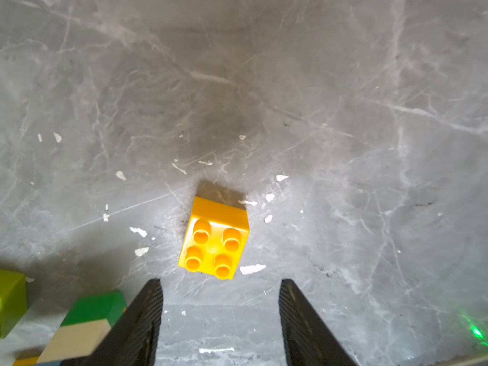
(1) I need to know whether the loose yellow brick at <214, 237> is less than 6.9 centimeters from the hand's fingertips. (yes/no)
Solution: Yes
